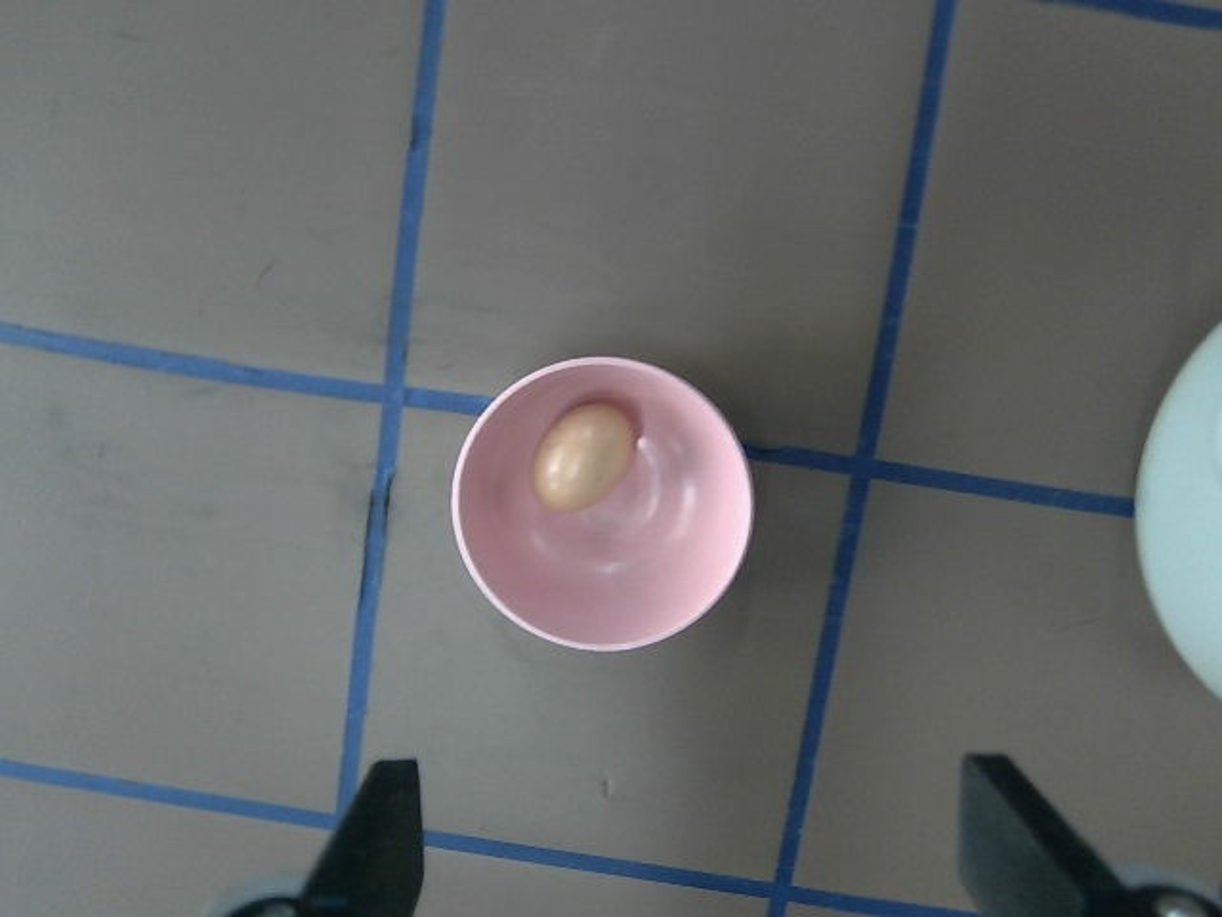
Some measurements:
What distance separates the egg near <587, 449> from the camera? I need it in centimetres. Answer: About 42.6 cm.
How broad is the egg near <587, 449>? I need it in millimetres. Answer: About 59 mm.
